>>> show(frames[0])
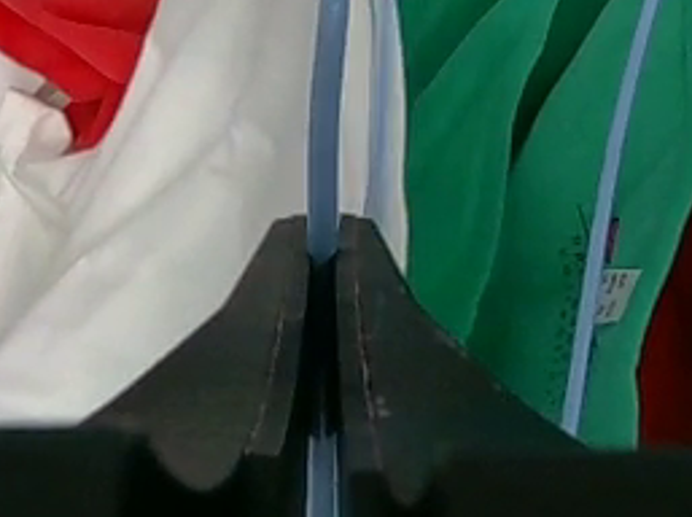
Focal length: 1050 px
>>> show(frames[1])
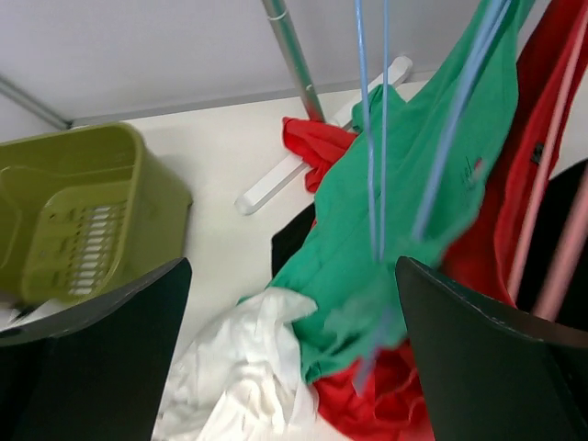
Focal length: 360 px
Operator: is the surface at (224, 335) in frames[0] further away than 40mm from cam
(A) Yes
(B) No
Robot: (A)
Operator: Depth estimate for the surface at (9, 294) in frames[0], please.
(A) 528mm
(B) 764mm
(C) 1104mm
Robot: (A)
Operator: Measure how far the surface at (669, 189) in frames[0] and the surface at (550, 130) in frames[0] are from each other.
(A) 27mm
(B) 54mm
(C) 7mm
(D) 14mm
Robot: (B)
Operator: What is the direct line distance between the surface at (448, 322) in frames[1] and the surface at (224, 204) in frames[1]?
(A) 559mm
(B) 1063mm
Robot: (A)
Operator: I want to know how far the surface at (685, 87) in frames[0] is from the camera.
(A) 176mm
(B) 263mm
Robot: (B)
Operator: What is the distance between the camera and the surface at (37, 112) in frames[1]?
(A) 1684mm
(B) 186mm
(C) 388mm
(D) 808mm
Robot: (D)
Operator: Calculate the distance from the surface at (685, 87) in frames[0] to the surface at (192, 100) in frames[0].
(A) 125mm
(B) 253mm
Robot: (B)
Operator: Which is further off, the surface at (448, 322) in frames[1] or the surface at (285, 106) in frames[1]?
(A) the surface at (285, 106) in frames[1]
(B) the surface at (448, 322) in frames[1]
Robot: (A)
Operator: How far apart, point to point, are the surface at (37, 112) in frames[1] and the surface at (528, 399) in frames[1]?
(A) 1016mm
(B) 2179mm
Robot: (A)
